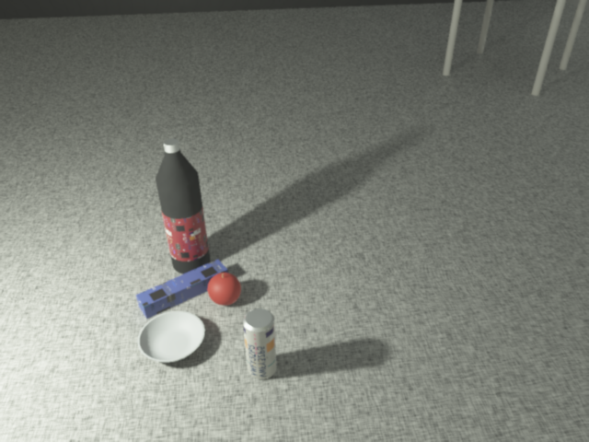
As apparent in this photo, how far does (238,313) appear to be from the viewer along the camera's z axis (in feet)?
3.403

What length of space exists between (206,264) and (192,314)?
0.143 m

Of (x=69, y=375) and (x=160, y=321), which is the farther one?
(x=160, y=321)

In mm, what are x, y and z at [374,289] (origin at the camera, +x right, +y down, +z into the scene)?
(174, 150, 1091)

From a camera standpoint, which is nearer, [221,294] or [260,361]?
[260,361]

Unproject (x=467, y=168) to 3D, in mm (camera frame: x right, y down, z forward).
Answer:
(526, -158, 1515)

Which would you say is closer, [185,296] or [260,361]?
[260,361]

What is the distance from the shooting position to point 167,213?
41.21 inches

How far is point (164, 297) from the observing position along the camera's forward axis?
1.026 m

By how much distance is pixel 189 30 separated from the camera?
280.5 cm

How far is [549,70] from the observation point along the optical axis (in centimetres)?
221.7

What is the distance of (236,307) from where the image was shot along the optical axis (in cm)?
105.2

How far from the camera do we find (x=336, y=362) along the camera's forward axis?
0.933 m

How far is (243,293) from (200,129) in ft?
2.810

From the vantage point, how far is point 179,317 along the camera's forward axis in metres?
1.003

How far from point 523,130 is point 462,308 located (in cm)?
95.3

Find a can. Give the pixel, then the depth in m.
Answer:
[259,343], 0.842 m

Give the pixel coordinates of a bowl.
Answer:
[170, 336]

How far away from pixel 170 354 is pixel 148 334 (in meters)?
0.064
